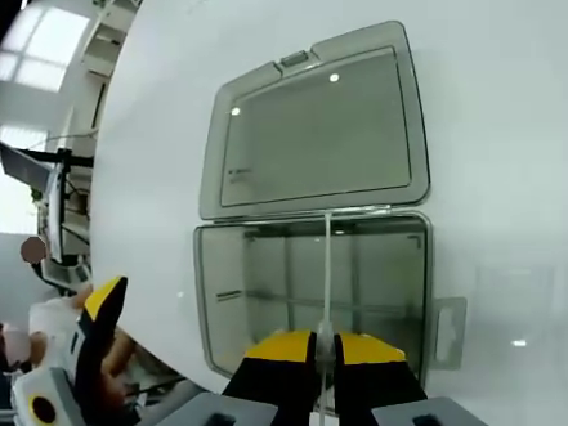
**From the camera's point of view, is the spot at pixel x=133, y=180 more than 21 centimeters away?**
Yep

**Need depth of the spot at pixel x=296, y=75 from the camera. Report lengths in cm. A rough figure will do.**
About 18 centimeters

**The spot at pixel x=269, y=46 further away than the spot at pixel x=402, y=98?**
Yep

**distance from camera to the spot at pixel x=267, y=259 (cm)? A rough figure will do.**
About 21 centimeters

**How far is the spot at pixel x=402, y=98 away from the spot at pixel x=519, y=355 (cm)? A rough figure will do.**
About 17 centimeters

